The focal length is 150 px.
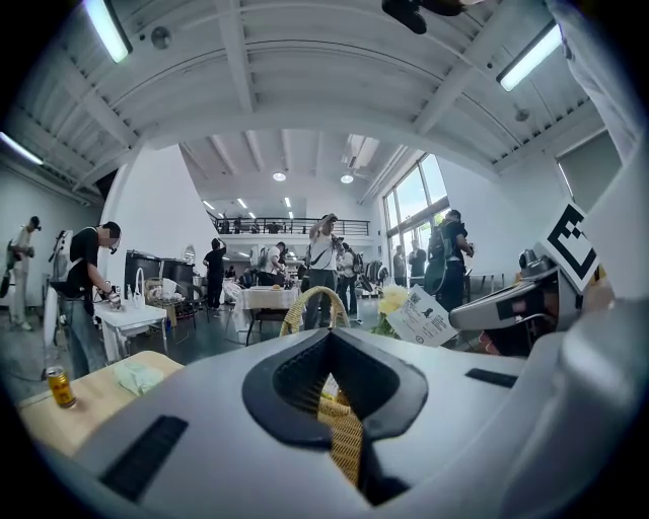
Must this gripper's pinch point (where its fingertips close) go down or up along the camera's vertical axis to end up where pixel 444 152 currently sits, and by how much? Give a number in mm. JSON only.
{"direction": "up", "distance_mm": 1404}

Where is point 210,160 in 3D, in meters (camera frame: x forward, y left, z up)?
(4.162, 4.137, 3.412)

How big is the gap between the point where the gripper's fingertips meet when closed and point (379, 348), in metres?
0.047

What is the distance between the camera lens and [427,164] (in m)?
3.564

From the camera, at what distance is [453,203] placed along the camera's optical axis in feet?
8.844

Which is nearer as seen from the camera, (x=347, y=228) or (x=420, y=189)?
(x=420, y=189)

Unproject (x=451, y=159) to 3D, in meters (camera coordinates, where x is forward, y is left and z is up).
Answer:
(1.559, -1.745, 1.343)

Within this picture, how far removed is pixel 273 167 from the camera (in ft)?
17.479

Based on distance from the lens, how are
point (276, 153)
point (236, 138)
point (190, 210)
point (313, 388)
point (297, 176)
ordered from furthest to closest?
point (297, 176) → point (276, 153) → point (236, 138) → point (190, 210) → point (313, 388)

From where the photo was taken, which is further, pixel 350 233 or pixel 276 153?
pixel 350 233

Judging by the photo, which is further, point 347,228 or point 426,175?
point 347,228

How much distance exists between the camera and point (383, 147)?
4111 mm

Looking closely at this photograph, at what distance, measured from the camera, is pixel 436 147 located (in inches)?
55.84

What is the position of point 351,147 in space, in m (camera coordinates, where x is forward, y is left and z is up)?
(4.178, -0.785, 3.405)

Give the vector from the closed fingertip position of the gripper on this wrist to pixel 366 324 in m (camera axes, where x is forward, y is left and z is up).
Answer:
(2.237, -0.654, -1.084)

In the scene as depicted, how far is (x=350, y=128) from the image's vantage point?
1.319 m

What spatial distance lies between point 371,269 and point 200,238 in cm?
560.7

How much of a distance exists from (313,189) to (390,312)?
6.264 m

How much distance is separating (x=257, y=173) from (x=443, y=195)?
6.286 meters

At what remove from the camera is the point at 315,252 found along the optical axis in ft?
6.312

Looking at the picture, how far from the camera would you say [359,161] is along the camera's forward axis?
15.822 feet

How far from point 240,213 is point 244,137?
111.07 inches

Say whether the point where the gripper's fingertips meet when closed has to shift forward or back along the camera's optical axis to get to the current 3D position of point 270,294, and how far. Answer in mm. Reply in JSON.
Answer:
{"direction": "forward", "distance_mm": 1394}

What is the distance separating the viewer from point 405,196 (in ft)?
15.514

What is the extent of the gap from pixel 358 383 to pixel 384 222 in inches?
247.74

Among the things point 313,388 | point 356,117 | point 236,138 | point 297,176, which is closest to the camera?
point 313,388

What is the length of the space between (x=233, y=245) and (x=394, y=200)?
620.9cm
